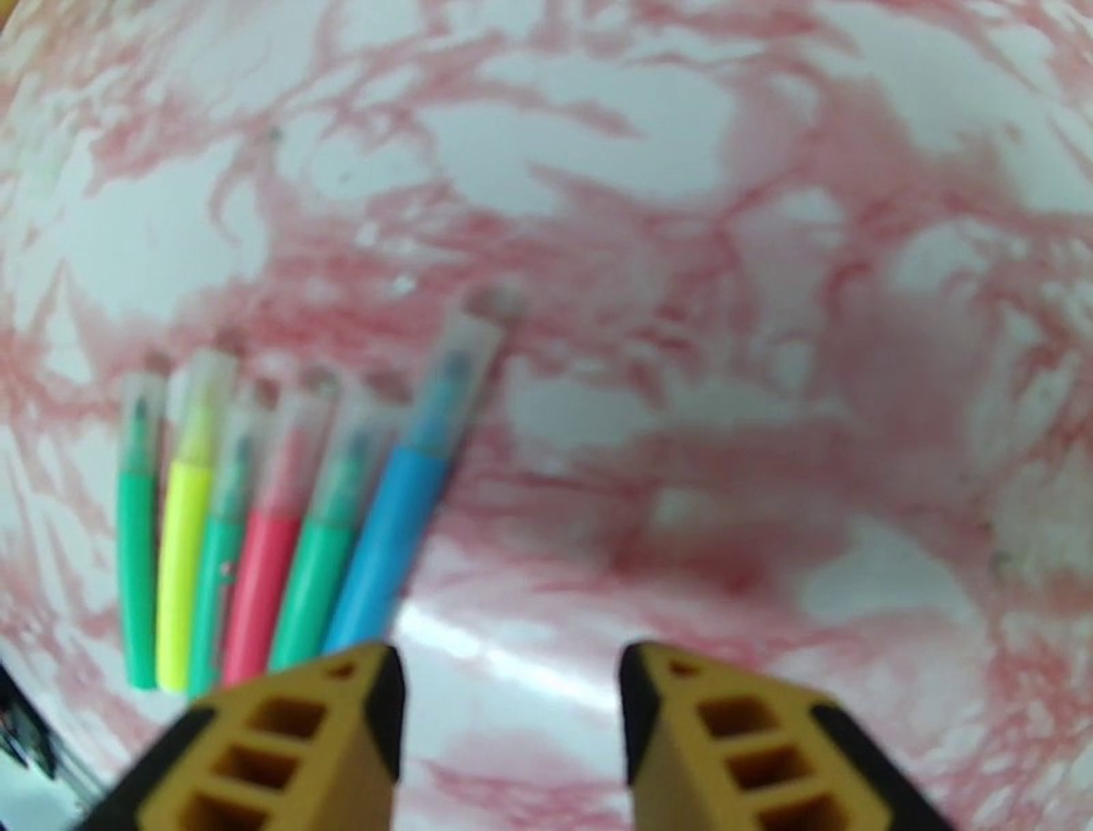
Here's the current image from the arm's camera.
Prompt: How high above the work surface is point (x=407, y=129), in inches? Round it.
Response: 0 in

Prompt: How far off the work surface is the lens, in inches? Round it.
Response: 6 in

